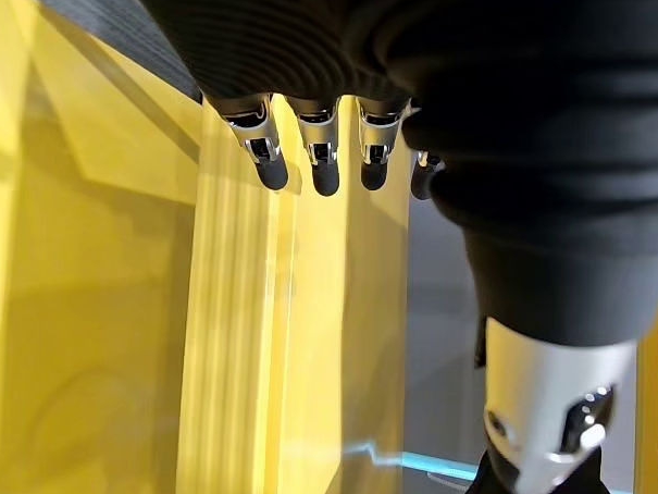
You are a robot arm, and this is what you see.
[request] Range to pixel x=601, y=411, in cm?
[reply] 6.6 centimetres
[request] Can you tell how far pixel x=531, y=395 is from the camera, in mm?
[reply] 67 millimetres
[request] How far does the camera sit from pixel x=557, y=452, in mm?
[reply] 69 millimetres
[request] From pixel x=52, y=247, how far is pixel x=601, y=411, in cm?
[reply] 44.7 centimetres
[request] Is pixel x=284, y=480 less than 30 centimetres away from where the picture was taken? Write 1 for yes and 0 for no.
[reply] 1
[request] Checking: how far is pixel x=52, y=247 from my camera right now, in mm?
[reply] 359 millimetres
